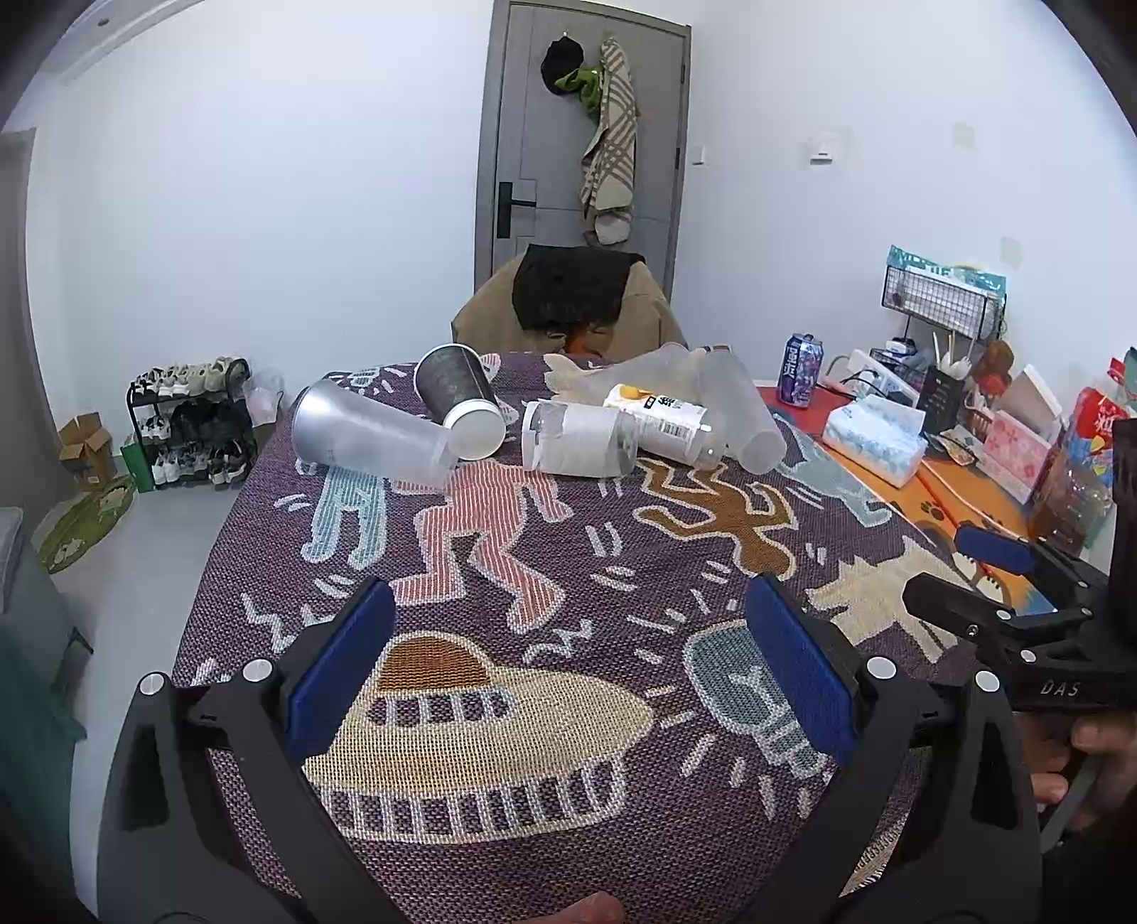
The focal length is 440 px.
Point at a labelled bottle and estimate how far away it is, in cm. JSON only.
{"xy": [665, 423], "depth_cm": 43.4}
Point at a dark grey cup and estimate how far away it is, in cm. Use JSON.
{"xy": [457, 399], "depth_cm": 42.3}
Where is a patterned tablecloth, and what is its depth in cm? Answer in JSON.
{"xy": [539, 567], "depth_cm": 31.8}
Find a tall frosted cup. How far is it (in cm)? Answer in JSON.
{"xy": [744, 420], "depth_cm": 46.3}
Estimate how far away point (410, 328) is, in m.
1.68
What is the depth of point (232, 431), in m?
1.45
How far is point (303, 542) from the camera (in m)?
0.30
